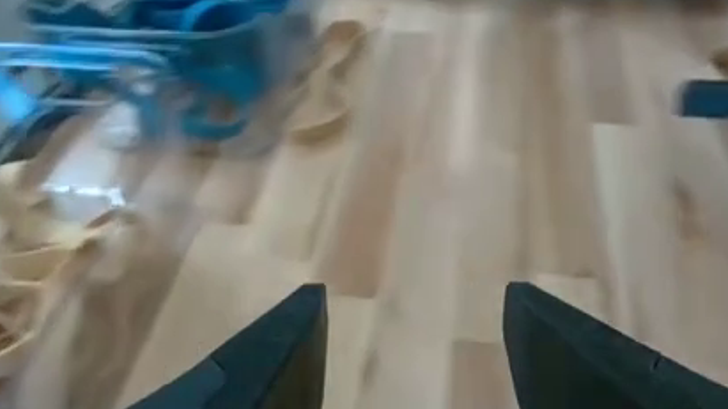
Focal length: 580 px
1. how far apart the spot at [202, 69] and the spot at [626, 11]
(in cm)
about 38.3 cm
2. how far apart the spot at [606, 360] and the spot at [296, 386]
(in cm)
about 4.1 cm
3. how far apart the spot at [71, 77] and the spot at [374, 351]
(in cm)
about 28.2 cm
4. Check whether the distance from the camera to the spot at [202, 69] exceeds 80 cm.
no
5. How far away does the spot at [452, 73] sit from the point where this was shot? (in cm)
about 47.4 cm
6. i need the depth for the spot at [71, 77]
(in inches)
about 15.6 in
